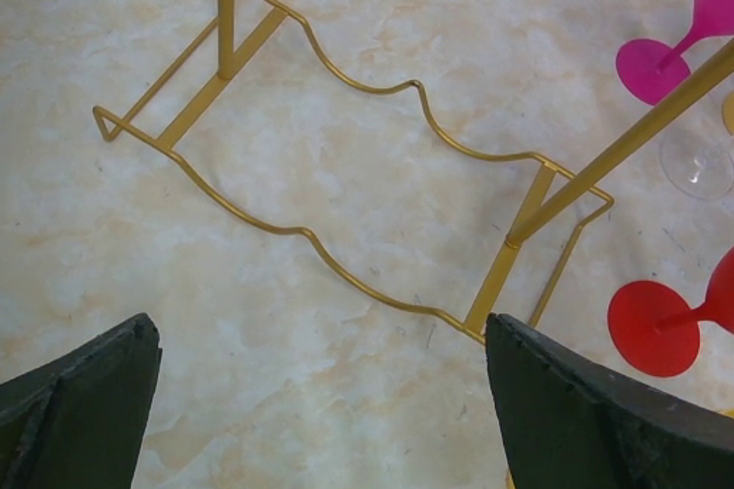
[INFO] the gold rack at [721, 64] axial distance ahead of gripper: 12cm
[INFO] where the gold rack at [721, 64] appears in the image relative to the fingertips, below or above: Above
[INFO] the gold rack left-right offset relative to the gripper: Right by 15cm
